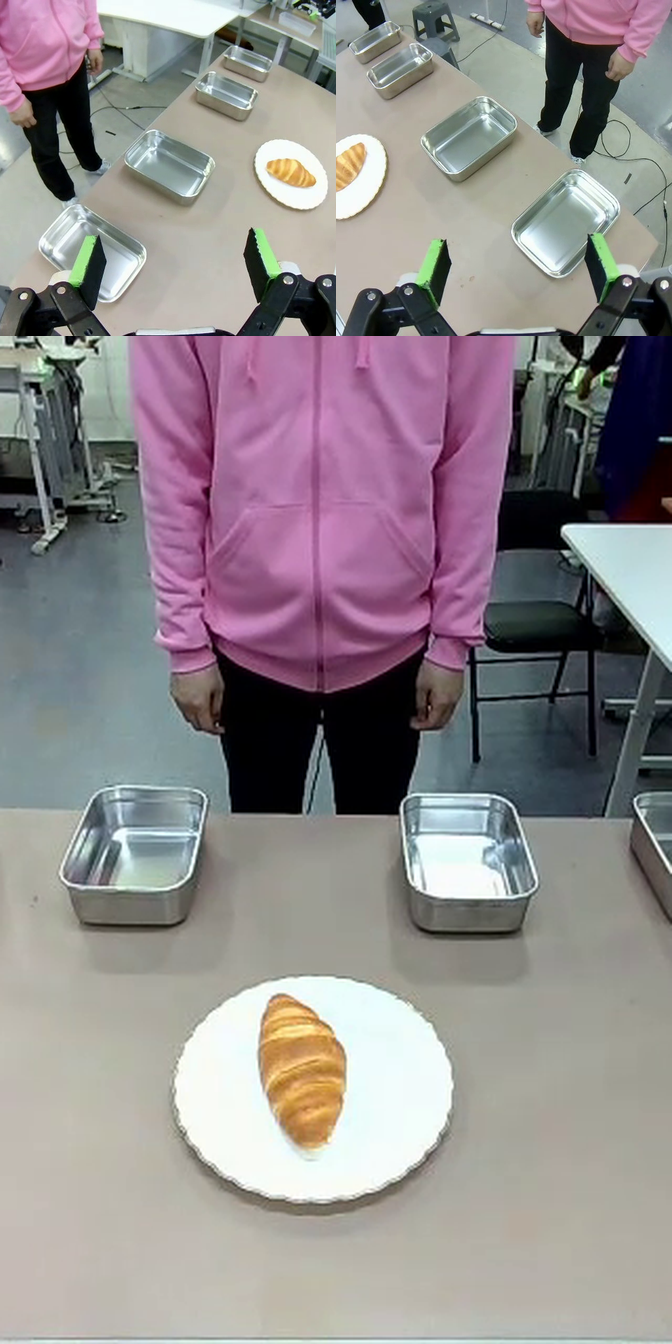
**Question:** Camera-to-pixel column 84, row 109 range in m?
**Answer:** About 1.165 m from the camera.

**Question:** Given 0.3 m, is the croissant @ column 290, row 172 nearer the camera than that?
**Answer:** no

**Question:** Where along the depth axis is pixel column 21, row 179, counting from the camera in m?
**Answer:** It's 1.608 m away.

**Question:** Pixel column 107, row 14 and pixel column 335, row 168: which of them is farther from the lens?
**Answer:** Pixel column 107, row 14, it's more distant.

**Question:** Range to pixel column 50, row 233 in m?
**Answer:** It's 0.443 m away.

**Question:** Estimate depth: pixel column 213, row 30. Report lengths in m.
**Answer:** About 1.159 m.

